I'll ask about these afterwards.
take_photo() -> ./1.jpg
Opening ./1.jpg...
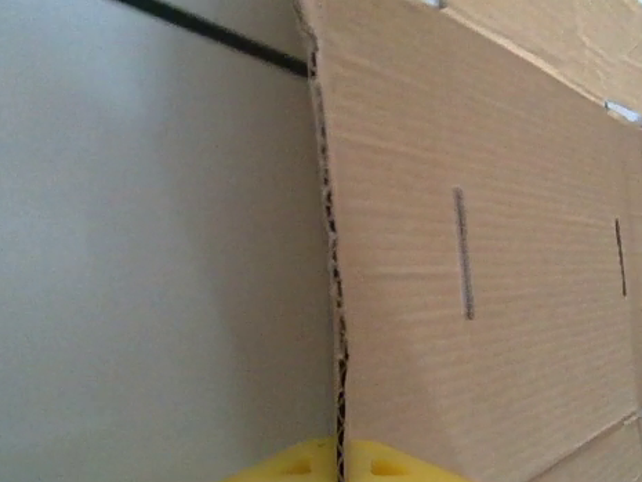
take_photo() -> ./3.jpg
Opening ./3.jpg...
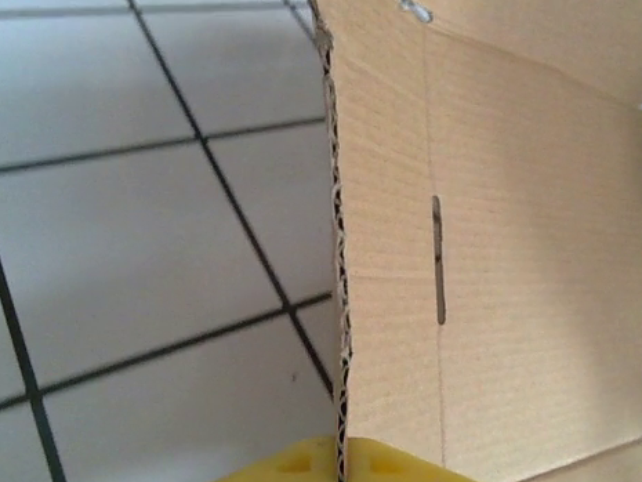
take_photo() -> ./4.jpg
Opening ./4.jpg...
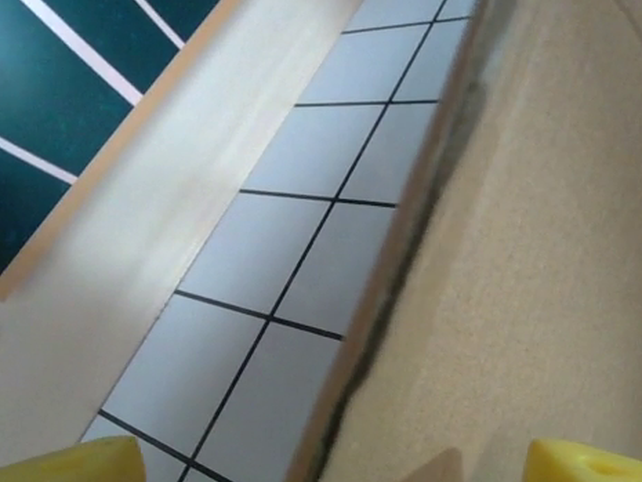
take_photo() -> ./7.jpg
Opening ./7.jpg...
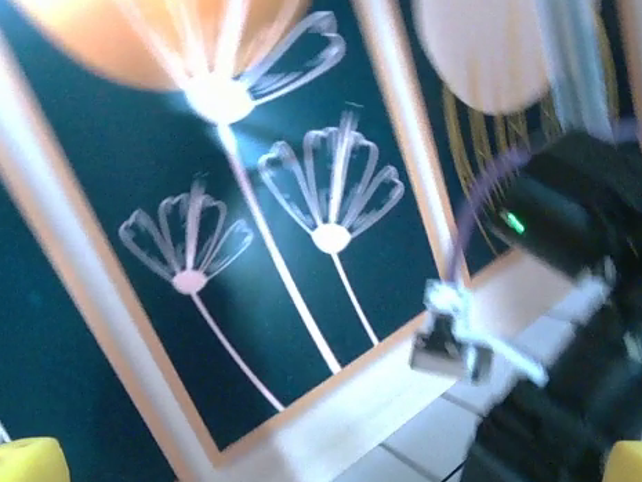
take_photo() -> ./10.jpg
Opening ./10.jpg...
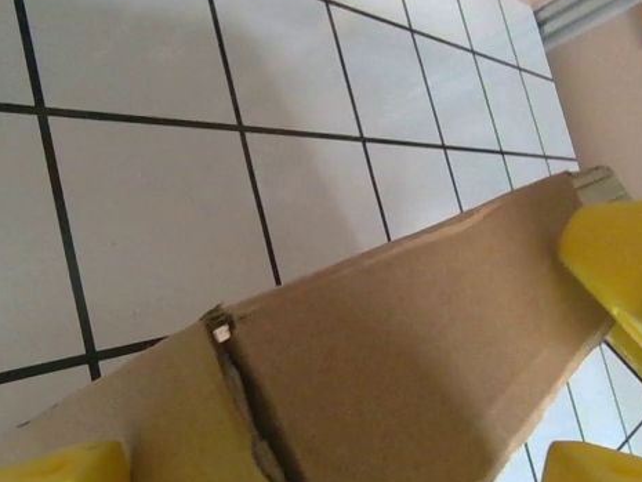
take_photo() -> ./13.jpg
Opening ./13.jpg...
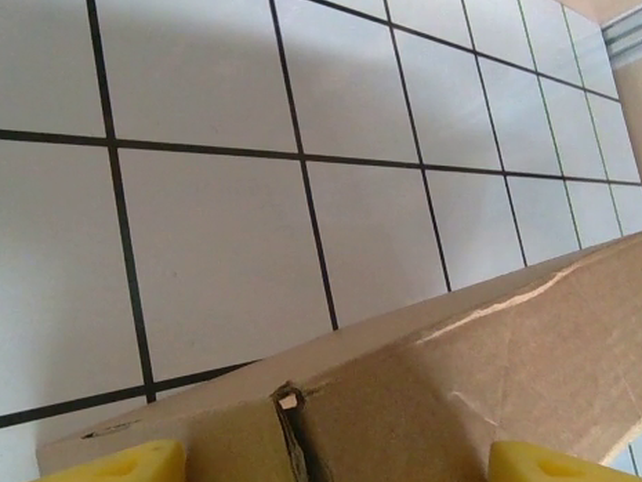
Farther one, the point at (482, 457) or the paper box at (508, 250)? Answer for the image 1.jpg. The paper box at (508, 250) is deeper.
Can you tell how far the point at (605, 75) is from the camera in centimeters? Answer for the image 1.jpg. I'd say 24.7 cm.
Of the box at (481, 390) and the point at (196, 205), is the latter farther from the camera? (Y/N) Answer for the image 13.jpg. Y
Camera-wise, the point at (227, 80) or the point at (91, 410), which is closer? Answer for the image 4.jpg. The point at (91, 410) is closer to the camera.
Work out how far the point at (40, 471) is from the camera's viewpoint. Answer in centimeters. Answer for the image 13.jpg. I'd say 17.7 cm.
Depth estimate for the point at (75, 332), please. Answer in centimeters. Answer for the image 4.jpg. 35.6 cm.
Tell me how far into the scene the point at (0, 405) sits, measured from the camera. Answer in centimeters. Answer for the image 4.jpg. Approximately 32.3 cm.
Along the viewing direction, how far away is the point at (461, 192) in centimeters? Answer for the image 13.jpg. It's 37.8 cm away.
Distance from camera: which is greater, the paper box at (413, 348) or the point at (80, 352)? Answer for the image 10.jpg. The point at (80, 352).
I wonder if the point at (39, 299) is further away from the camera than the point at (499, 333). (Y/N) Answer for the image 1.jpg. N
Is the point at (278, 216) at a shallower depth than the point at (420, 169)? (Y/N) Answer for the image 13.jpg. Y
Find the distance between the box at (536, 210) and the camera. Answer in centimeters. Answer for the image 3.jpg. Estimated at 19.8 cm.
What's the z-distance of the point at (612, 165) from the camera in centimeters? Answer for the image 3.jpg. 24.2 cm, roughly.
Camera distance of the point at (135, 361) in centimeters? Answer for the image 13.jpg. Depth: 20.8 cm.
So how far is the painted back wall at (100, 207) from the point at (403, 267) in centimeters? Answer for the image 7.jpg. About 32.0 cm.
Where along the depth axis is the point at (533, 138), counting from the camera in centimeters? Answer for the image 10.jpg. 56.9 cm, roughly.
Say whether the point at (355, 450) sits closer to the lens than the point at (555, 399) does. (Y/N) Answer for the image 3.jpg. Y
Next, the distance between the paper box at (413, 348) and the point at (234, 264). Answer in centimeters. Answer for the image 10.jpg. They're about 18.7 cm apart.
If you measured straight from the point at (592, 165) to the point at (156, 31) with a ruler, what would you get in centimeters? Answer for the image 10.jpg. My estimate is 57.3 cm.
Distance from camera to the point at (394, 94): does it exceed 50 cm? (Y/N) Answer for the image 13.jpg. N
